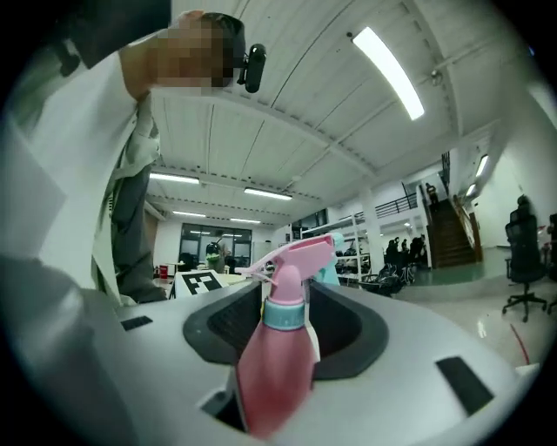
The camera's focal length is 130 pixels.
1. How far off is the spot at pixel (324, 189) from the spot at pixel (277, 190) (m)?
roughly 1.23 meters
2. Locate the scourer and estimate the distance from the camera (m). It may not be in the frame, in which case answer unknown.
unknown
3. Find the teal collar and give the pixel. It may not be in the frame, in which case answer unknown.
(285, 313)
